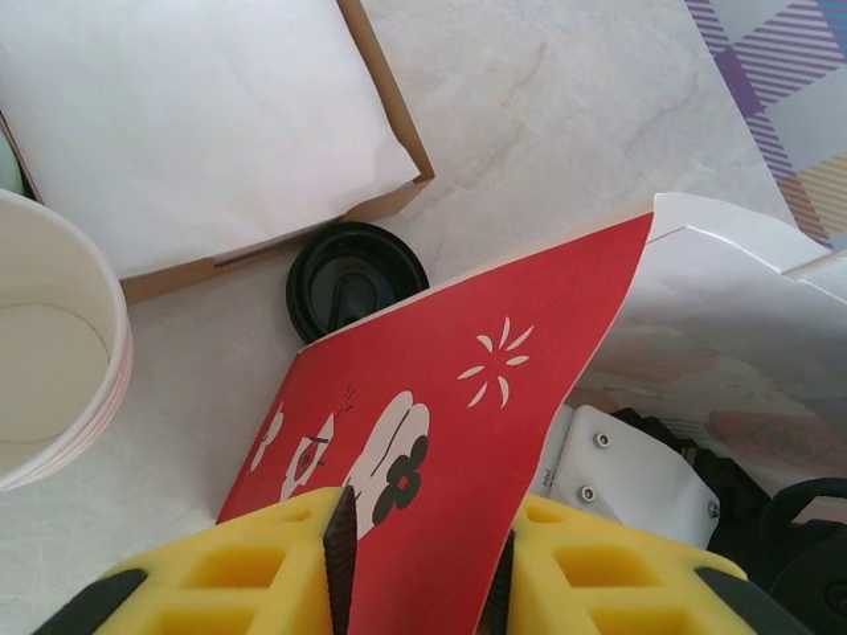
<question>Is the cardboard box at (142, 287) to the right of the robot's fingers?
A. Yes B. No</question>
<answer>B.</answer>
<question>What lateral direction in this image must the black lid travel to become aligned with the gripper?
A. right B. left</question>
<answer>A.</answer>
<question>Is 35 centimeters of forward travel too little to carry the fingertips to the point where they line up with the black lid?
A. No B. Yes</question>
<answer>A.</answer>
